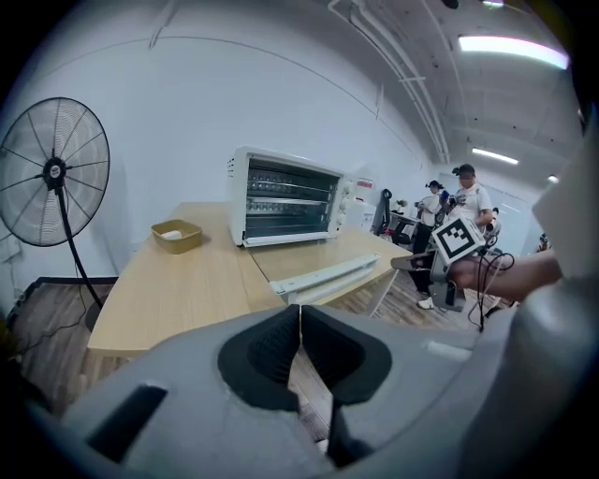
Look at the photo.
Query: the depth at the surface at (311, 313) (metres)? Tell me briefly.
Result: Looks like 0.092 m.
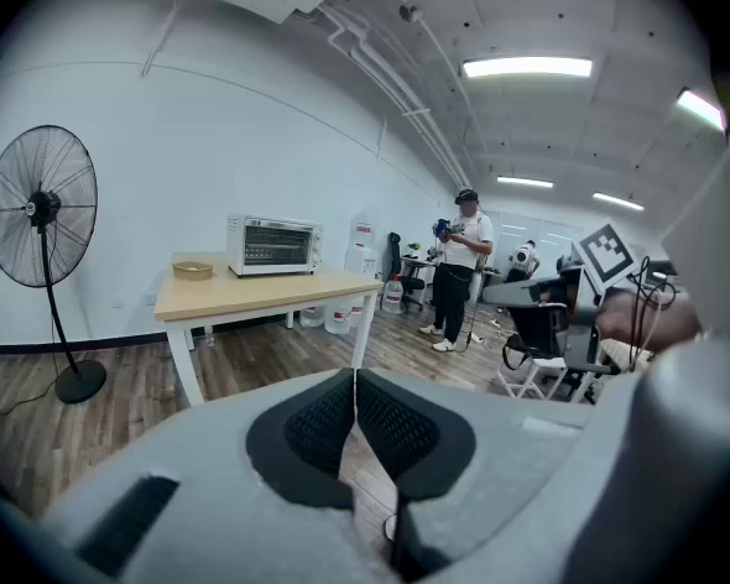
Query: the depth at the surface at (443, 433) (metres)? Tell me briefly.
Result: Looks like 0.054 m.
